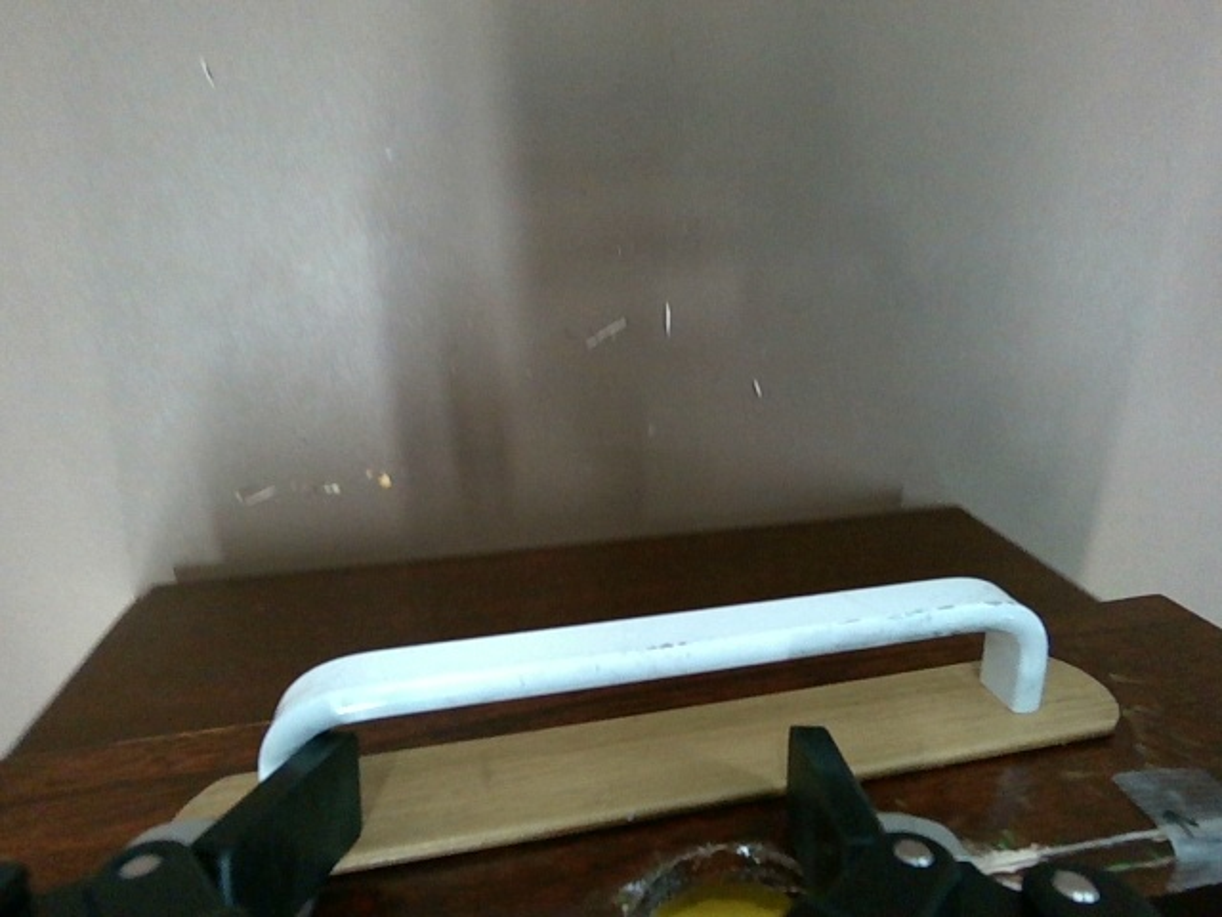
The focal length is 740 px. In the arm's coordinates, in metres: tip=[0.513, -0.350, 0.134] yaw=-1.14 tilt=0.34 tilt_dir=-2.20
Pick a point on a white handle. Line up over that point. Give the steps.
White handle: at (461, 673)
Spot straight below the gripper: (570, 746)
Offset right in the image ≈ -0.021 m
Offset up in the image ≈ 0.032 m
Image right, in the arm's axes = (cos(yaw), sin(yaw)) = (cos(-1.14), sin(-1.14)) = (0.418, -0.909)
Image up, in the arm's axes = (-sin(yaw), cos(yaw)) = (0.909, 0.418)
Move = offset right × image right + offset up × image up = -0.021 × (0.418, -0.909) + 0.032 × (0.909, 0.418) = (0.020, 0.032) m
Target = tip + move = (0.513, -0.350) + (0.020, 0.032) = (0.533, -0.318) m
Distance to move = √(0.020² + 0.032²) = 0.038 m
Lined up before the move (within 0.02 m)? 0.038 ≥ 0.02, so no
